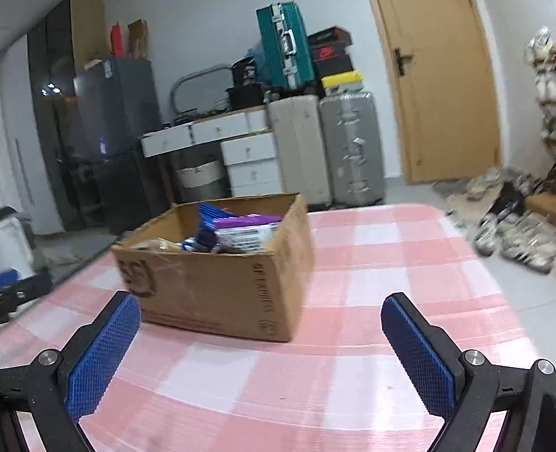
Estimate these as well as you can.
Say whether the surface at (336, 339) is located less than 1.4 feet from the camera that shot this. Return a boolean. True
Tell me if the surface at (231, 21) is farther away than the surface at (372, 315). Return a boolean. True
Which of the surface at (242, 300) and the surface at (427, 82) is at the greater distance from the camera? The surface at (427, 82)
What's the spatial distance between the surface at (167, 108) and the surface at (242, 300) (feet)? 9.3 feet
Work out how far the surface at (167, 108) is from the camera's viewpoint. I need it in feet. 8.6 feet
